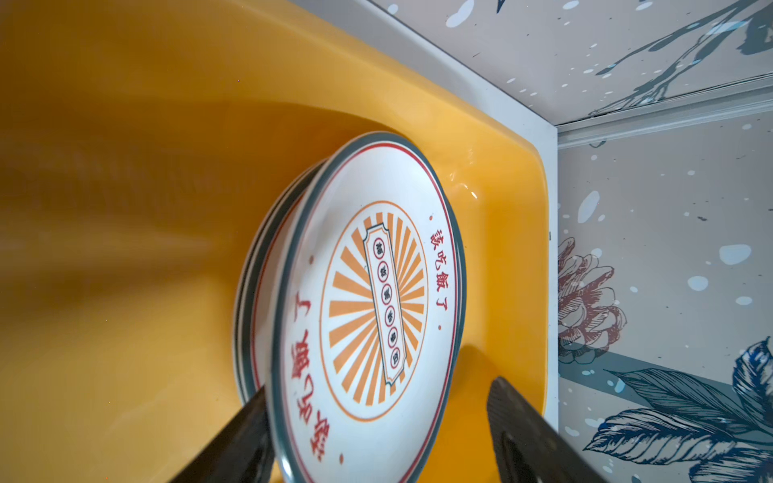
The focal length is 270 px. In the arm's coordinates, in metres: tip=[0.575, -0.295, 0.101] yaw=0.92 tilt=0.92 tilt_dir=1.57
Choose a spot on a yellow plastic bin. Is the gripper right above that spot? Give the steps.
Yellow plastic bin: pixel (130, 319)
Spot straight below the gripper: (336, 368)
Offset right in the image ≈ -0.061 m
Offset up in the image ≈ 0.022 m
Image right, in the arm's axes = (cos(yaw), sin(yaw)) = (cos(0.92), sin(0.92)) = (0.606, 0.796)
Image up, in the arm's axes = (-sin(yaw), cos(yaw)) = (-0.796, 0.606)
Move = offset right · image right + offset up · image up = -0.061 · (0.606, 0.796) + 0.022 · (-0.796, 0.606) = (-0.054, -0.035) m
Target = tip + move = (0.575, -0.295) + (-0.054, -0.035) = (0.521, -0.330) m
Length of the move = √((-0.054)² + (-0.035)²) = 0.064 m
Lined up (within 0.02 m)? 0.064 ≥ 0.02, so no
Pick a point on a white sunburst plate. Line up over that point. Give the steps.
White sunburst plate: pixel (366, 310)
Spot straight below the gripper: (336, 368)
Offset right in the image ≈ 0.025 m
Offset up in the image ≈ 0.017 m
Image right, in the arm's axes = (cos(yaw), sin(yaw)) = (cos(0.92), sin(0.92)) = (0.606, 0.796)
Image up, in the arm's axes = (-sin(yaw), cos(yaw)) = (-0.796, 0.606)
Move = offset right · image right + offset up · image up = 0.025 · (0.606, 0.796) + 0.017 · (-0.796, 0.606) = (0.002, 0.030) m
Target = tip + move = (0.575, -0.295) + (0.002, 0.030) = (0.577, -0.265) m
Length of the move = √(0.002² + 0.030²) = 0.030 m
Lined up already (within 0.02 m)? 0.030 ≥ 0.02, so no
